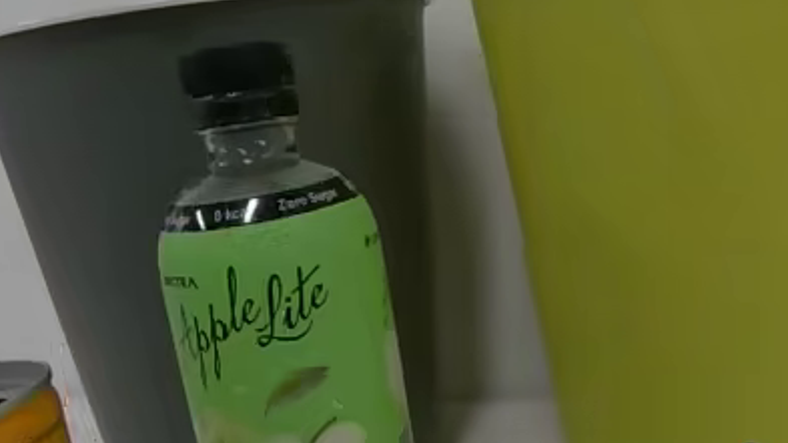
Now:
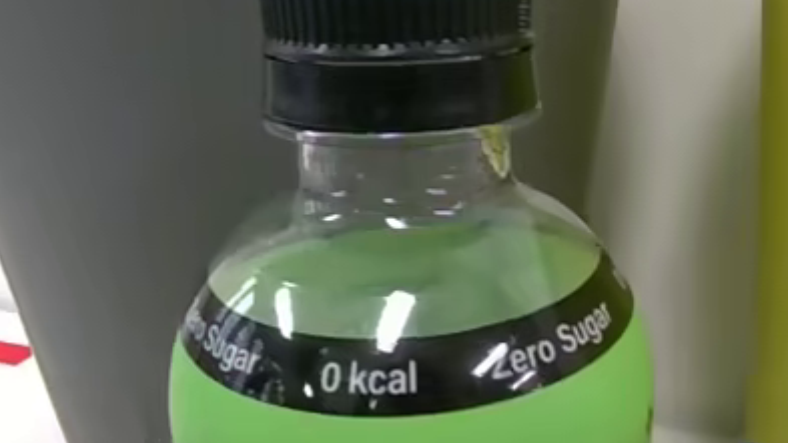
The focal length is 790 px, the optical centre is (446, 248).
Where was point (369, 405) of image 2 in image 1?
[232, 223]
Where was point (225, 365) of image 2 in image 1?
[177, 225]
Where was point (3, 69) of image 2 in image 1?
[59, 154]
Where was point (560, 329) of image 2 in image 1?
[310, 194]
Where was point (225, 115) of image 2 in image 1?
[179, 161]
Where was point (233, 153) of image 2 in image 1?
[185, 182]
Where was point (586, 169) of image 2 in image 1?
[416, 193]
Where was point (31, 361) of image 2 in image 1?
hidden
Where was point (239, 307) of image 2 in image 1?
[182, 205]
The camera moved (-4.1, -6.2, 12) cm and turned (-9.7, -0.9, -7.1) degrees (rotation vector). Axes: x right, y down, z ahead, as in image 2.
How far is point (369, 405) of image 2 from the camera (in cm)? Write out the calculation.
Match in image 1: (232, 223)
Lens distortion: small
Without the rotation = (232, 223) rotated by (9.7, 0.9, 7.1) degrees = (254, 62)
Parallax in y = 62 - 405 = -343 px
Pixels from centre = 62 - 248 = -186 px
Depth = (focal length × move down - pixels from centre × move ahead) / parallax = (790 × (-6.2) - (-186) × 12) / (-343) = (-4898 - (-2232)) / (-343) = -2666 / (-343) = 7.8 cm
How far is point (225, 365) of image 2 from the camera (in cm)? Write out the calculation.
Match in image 1: (177, 225)
Lens distortion: small
Without the rotation = (177, 225) rotated by (9.7, 0.9, 7.1) degrees = (198, 57)
Parallax in y = 57 - 365 = -308 px
Pixels from centre = 57 - 248 = -191 px
Depth = (focal length × move down - pixels from centre × move ahead) / parallax = (790 × (-6.2) - (-191) × 12) / (-308) = (-4898 - (-2292)) / (-308) = -2606 / (-308) = 8.5 cm
